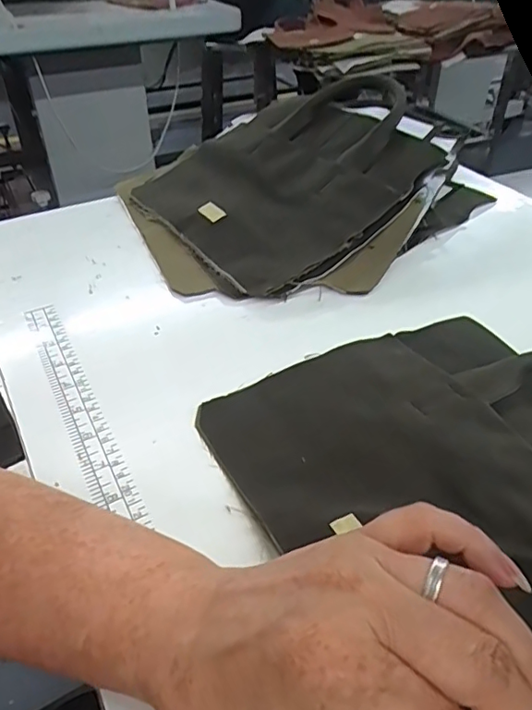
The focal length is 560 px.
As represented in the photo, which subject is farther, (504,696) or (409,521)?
(409,521)

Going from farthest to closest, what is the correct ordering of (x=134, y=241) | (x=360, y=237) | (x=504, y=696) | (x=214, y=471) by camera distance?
(x=134, y=241), (x=360, y=237), (x=214, y=471), (x=504, y=696)

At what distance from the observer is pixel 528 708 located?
156 mm

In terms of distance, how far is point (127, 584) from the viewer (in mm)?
205

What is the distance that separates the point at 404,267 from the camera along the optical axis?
0.471m

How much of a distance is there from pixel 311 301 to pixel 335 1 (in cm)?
192.4

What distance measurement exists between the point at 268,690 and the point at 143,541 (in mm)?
80

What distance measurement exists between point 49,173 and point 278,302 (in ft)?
6.837

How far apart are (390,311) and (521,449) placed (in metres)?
0.164

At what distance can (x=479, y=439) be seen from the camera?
317mm

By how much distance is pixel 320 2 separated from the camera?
6.243ft

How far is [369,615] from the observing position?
165 mm

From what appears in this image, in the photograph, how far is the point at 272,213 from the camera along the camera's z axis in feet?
1.651

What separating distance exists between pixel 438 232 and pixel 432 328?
15.2cm

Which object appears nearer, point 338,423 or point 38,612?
point 38,612

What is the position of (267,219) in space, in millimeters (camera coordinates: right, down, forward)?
(1, -120, 495)

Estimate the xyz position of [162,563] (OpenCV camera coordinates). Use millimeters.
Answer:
(-40, 80, 215)

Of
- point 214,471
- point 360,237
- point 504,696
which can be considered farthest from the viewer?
point 360,237

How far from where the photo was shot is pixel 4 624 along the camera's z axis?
0.209 metres

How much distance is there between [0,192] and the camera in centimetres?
220.6

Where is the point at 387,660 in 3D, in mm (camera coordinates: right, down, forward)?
(35, 88, 162)

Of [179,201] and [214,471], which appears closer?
[214,471]

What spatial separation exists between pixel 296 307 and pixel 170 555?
0.844 ft
